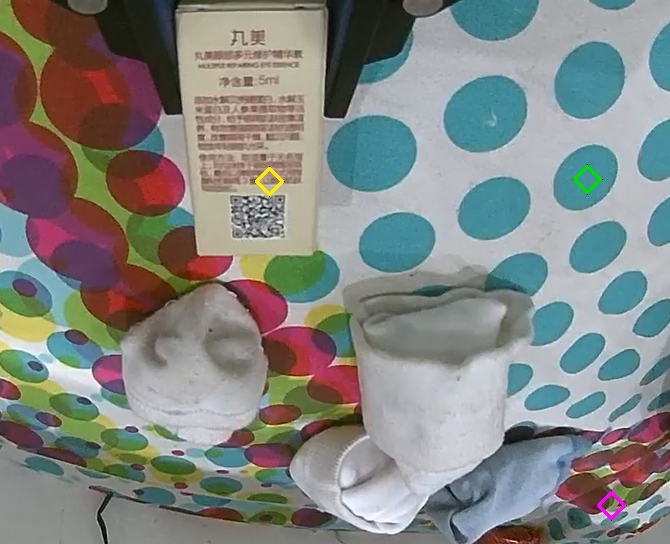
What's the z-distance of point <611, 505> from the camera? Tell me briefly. 0.34 m or so.
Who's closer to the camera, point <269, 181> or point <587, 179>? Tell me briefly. Point <269, 181> is closer to the camera.
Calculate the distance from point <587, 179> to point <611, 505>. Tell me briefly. The distance is about 0.32 m.
